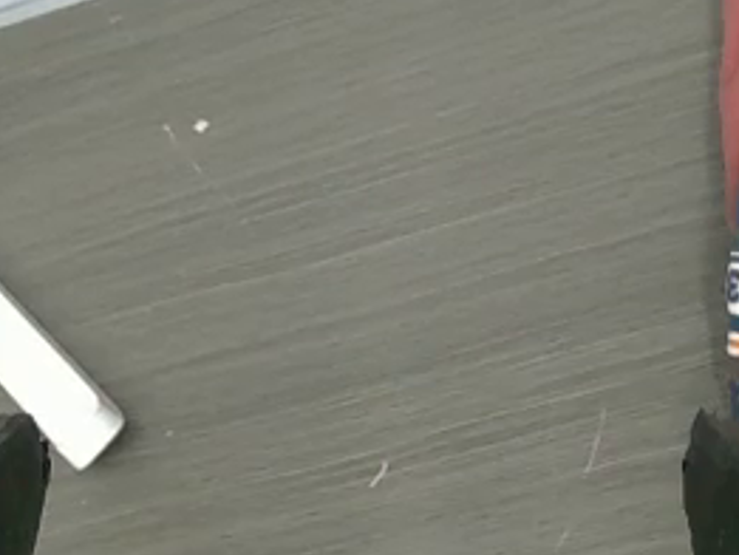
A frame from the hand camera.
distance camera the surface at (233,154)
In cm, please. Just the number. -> 56.0
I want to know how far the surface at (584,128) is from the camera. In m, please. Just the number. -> 0.516
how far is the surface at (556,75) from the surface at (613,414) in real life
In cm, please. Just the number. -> 17.0
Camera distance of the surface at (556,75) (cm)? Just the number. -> 53.1
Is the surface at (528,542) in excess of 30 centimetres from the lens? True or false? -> True.
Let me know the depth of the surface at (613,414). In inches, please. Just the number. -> 18.0
